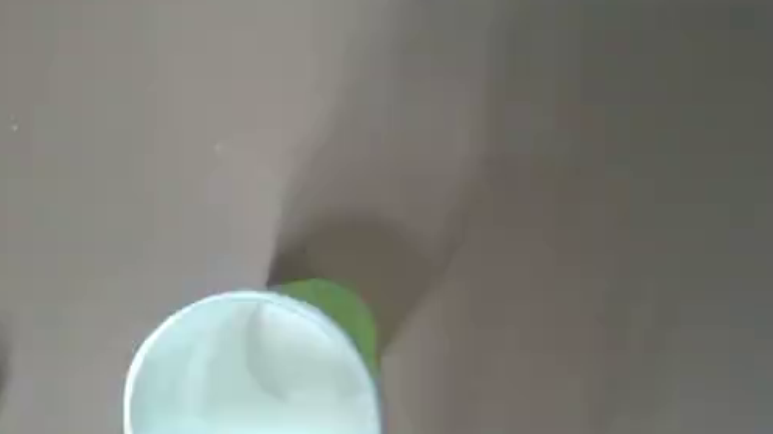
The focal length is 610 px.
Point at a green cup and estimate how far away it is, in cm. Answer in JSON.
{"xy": [255, 419], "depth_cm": 23.0}
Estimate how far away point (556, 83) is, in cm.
23.0
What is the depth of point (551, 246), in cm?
24.0
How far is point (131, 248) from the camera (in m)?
0.257
